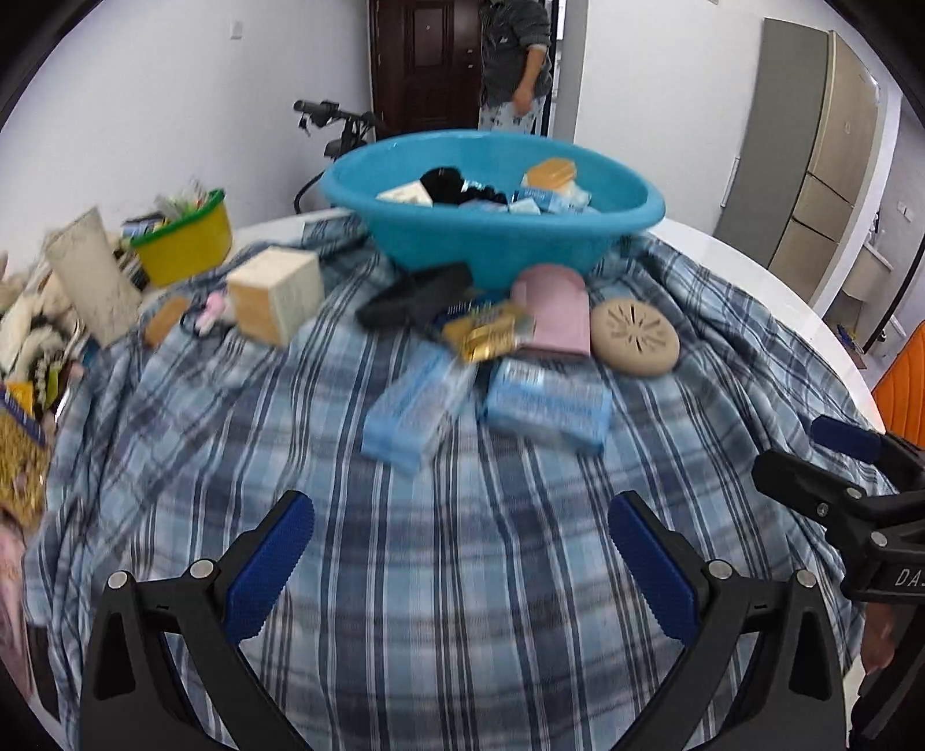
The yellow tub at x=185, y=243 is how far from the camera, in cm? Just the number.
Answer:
31
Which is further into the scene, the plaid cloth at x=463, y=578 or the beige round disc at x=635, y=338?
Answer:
beige round disc
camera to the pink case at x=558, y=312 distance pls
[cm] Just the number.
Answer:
25
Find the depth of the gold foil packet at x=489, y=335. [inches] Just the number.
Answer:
9
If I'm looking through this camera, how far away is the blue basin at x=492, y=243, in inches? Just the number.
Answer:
9
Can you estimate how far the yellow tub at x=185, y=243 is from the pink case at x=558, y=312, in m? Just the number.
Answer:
0.43
